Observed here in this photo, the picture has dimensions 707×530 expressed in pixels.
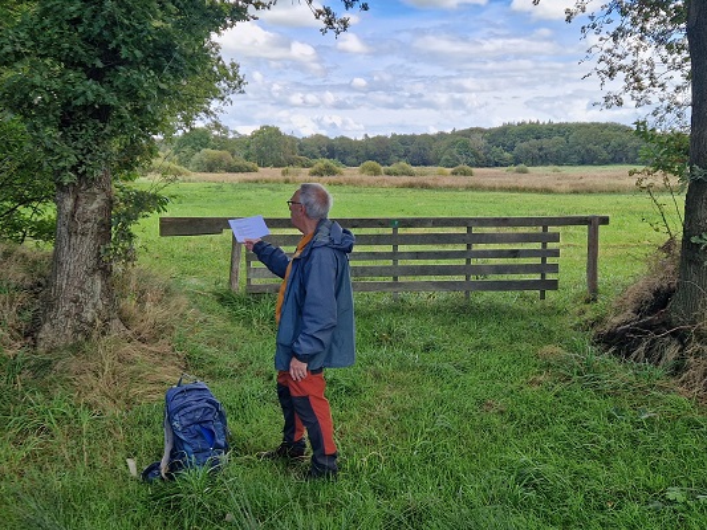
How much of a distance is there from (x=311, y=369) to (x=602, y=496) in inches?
72.3

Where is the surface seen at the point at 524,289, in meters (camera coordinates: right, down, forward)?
(2.43, 0.35, 8.43)

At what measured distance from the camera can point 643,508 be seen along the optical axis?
10.6ft

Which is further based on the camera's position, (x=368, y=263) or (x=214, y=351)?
(x=368, y=263)

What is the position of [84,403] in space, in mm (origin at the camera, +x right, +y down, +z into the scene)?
(-2018, 1042, 4583)

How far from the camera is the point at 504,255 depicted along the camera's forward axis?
8.62 m

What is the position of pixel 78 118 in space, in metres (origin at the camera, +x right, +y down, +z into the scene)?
(-2.34, -1.25, 5.23)

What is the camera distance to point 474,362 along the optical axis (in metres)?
5.91

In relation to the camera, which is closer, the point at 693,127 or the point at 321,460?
the point at 321,460

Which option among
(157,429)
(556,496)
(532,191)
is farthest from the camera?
(532,191)

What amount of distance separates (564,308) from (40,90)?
678cm

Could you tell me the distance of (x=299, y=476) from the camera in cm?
366

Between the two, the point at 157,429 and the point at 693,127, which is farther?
the point at 693,127

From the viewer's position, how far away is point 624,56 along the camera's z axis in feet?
26.5

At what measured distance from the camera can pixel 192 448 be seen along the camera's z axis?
3601 millimetres

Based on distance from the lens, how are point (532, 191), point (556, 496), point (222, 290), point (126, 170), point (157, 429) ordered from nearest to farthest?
point (556, 496) → point (157, 429) → point (126, 170) → point (222, 290) → point (532, 191)

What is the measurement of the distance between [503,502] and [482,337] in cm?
356

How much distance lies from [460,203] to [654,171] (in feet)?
72.3

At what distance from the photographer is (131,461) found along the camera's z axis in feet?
12.4

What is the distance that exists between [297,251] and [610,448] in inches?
97.1

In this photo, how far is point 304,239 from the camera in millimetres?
3705

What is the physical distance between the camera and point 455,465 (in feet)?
12.3

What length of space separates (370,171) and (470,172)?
32.8 feet
